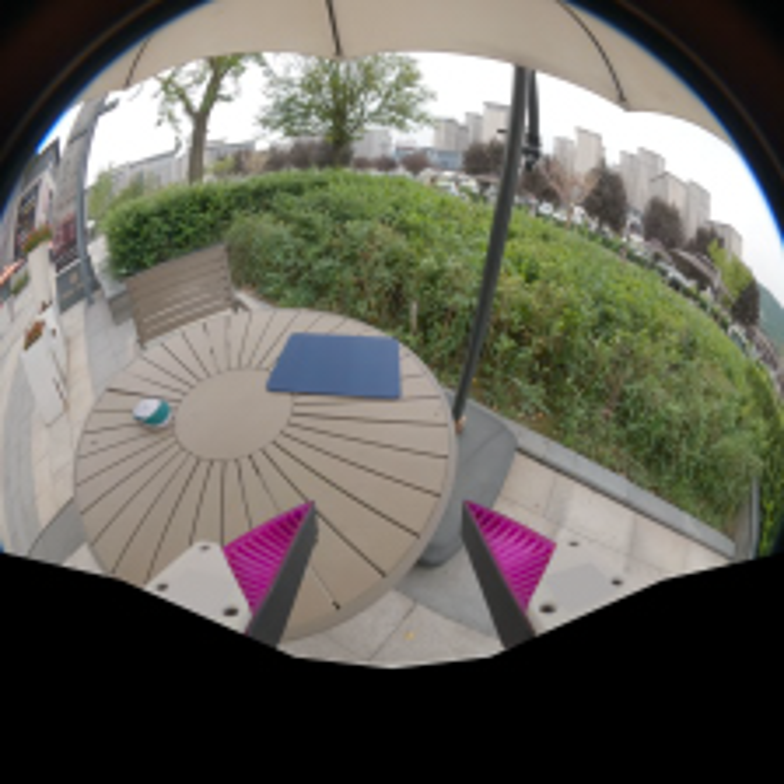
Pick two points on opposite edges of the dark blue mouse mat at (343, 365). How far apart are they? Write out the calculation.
Real span ≈ 24.3 cm
Edge pixels: (279, 361), (398, 369)
Span in pixels = sqrt((398 - 279)^2 + (369 - 361)^2) = 119 px
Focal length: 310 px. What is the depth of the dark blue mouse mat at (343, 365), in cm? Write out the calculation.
Distance from the camera = focal length * real span / span in pixels = 310 * 24.3 / 119 = 63.3 cm
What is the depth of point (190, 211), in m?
2.305
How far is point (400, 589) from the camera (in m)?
0.877
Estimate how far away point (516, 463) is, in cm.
139.4
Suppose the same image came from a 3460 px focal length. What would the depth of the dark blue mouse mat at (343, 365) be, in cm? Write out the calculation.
Distance from the camera = focal length * real span / span in pixels = 3460 * 24.3 / 119 = 706.5 cm
